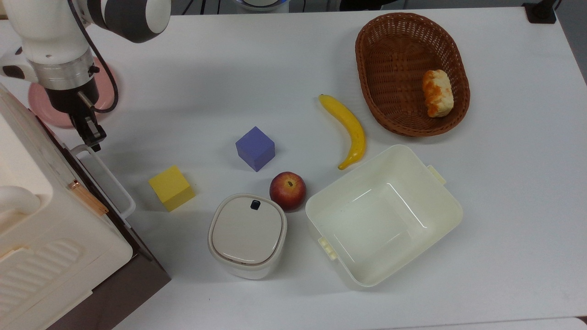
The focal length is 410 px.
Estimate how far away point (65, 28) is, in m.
0.543
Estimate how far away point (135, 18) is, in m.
0.561
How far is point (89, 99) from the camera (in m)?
0.650
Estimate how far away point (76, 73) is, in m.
0.597
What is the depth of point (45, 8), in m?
0.510
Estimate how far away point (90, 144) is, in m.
0.707
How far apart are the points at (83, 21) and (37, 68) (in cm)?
9.6
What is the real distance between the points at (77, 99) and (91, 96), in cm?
2.4
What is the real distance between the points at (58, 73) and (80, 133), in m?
0.150
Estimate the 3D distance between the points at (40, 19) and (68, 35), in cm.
4.1
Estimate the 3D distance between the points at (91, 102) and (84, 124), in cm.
4.0
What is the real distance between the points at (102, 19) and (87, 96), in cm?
13.0
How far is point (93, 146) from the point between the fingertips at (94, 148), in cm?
2.6
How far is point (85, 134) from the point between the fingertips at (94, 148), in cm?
6.2
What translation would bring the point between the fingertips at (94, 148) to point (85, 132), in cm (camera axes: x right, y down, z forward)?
1.4, -2.6, -6.1
